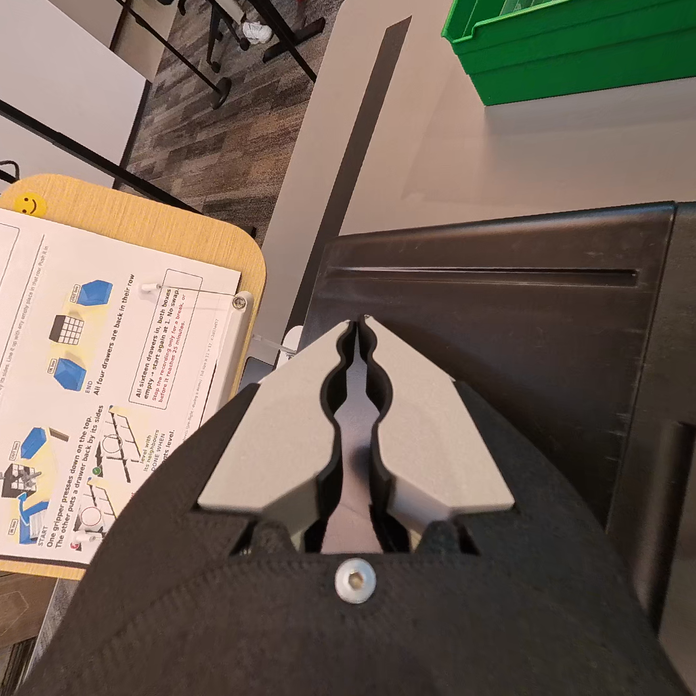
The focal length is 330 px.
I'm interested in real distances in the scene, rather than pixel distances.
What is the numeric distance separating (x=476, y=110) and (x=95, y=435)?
537 mm

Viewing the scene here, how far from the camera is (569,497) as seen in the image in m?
0.062

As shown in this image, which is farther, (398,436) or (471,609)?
(398,436)

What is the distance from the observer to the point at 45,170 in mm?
3189

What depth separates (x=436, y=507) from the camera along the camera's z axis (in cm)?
6.2

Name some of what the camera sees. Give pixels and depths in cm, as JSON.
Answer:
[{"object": "black cabinet", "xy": [516, 344], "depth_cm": 11.4}, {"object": "pale table", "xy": [453, 143], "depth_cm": 40.8}, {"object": "printed instruction sheet", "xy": [96, 365], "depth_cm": 29.7}, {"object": "green bin", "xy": [599, 51], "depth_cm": 28.0}]

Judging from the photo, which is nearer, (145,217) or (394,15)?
(145,217)

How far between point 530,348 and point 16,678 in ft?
14.012

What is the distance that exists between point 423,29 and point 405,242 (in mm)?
534

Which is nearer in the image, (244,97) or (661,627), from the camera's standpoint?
(661,627)

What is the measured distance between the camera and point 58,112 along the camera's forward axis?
3.265m

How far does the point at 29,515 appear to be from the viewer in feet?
0.924

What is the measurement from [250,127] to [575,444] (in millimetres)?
2692

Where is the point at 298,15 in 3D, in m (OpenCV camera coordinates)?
(-0.301, -2.134, 2.159)

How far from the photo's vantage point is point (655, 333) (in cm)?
9.1

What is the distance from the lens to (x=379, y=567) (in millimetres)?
50

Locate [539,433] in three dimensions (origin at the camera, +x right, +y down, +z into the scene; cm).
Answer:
(6.3, 2.8, 10.3)

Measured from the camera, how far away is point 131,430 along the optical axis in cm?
29.6
